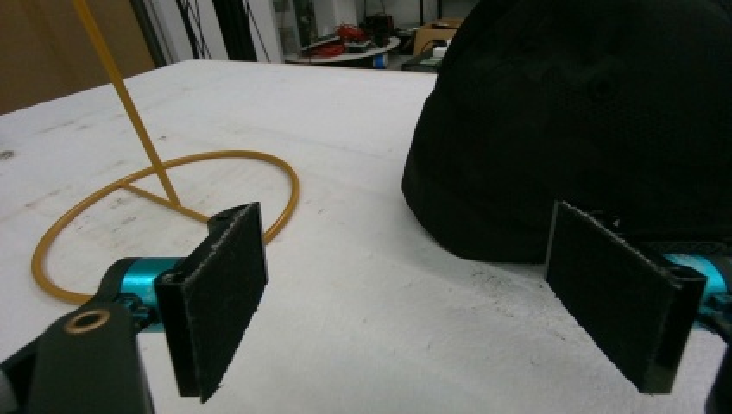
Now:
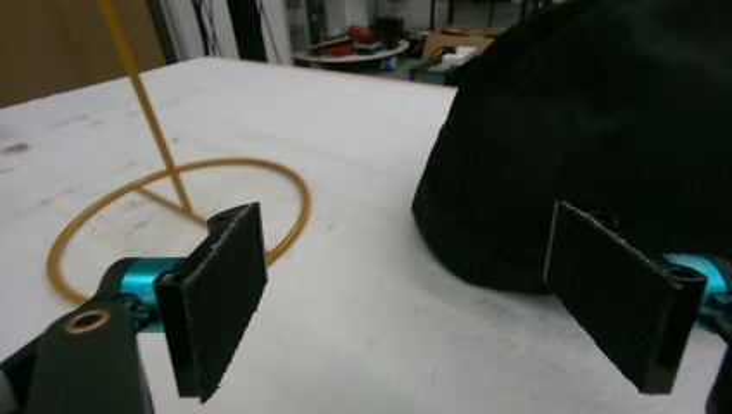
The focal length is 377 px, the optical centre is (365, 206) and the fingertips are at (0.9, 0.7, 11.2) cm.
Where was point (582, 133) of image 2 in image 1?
[568, 84]
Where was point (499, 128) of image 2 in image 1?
[484, 89]
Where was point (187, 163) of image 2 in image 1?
[174, 159]
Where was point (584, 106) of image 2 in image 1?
[569, 56]
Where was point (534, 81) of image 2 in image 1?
[517, 38]
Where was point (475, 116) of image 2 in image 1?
[459, 80]
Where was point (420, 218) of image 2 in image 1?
[410, 195]
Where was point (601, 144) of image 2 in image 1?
[589, 93]
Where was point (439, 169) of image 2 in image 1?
[425, 142]
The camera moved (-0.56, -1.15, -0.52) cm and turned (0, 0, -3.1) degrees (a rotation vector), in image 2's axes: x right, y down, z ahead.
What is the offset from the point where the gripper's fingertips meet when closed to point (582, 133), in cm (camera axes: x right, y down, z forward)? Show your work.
Match in image 1: (568, 84)
Lens distortion: small
Without the rotation = (568, 84) rotated by (0, 0, 3.1) degrees = (574, 95)
Parallax in y = 95 − 133 = -38 px
Pixels from centre = 95 − 206 = -111 px
Depth = (focal length × move down − pixels from centre × move ahead) / parallax = (377 × (-1.15) − (-111) × (-0.52)) / (-38) = (-433.55 − 57.72) / (-38) = -491.27 / (-38) = 12.9 cm
Right of the camera = (x − centre x) × depth / focal length = (582 − 365) × 12.9 / 377 = 7.4 cm
Down from the camera = (y − centre y) × depth / focal length = (133 − 206) × 12.9 / 377 = -2.5 cm
From the fingertips = (right, down, depth) − fingertips = (7.4, -2.5, 12.9) − (0.9, 0.7, 11.2) = (6.5, -3.2, 1.7) cm
Between the fingers? no
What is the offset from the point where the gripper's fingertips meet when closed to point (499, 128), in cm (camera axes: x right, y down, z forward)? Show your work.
Match in image 1: (484, 89)
Lens distortion: small
Without the rotation = (484, 89) rotated by (0, 0, 3.1) degrees = (490, 96)
Parallax in y = 96 − 128 = -32 px
Pixels from centre = 96 − 206 = -110 px
Depth = (focal length × move down − pixels from centre × move ahead) / parallax = (377 × (-1.15) − (-110) × (-0.52)) / (-32) = (-433.55 − 57.2) / (-32) = -490.75 / (-32) = 15.3 cm
Right of the camera = (x − centre x) × depth / focal length = (499 − 365) × 15.3 / 377 = 5.4 cm
Down from the camera = (y − centre y) × depth / focal length = (128 − 206) × 15.3 / 377 = -3.2 cm
From the fingertips = (right, down, depth) − fingertips = (5.4, -3.2, 15.3) − (0.9, 0.7, 11.2) = (4.5, -3.9, 4.1) cm
Between the fingers? no
